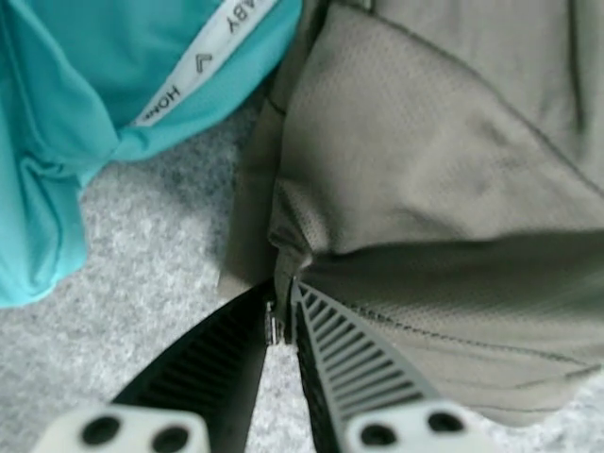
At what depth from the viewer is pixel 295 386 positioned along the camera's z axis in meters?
0.154

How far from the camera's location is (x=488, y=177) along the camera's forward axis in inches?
4.95

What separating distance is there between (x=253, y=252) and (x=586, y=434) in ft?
0.470

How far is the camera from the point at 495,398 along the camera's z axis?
0.491 ft

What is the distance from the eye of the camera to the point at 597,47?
0.112 metres

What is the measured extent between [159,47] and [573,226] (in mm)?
129

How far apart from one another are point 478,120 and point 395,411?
0.272ft

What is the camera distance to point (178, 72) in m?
0.113

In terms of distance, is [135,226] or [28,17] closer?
[28,17]

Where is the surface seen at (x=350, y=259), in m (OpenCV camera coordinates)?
(0.016, 0.010, 0.136)

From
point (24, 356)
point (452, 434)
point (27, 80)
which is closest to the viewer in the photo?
point (452, 434)

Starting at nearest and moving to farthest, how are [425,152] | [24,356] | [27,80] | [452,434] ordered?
[452,434], [27,80], [425,152], [24,356]

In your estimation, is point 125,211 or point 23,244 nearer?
point 23,244

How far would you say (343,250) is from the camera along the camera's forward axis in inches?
5.25

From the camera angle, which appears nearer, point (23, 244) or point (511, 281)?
point (23, 244)

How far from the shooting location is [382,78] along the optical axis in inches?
4.41

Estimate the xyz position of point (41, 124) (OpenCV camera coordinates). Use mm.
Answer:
(-63, -25, 103)

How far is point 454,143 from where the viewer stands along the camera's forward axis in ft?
0.398

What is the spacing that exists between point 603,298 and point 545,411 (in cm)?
4.9

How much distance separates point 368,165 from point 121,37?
0.234 feet

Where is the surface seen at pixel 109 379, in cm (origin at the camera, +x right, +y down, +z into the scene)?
(-6.9, 5.5, 15.3)

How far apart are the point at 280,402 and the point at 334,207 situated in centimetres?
7.9

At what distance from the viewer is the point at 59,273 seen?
0.360 feet
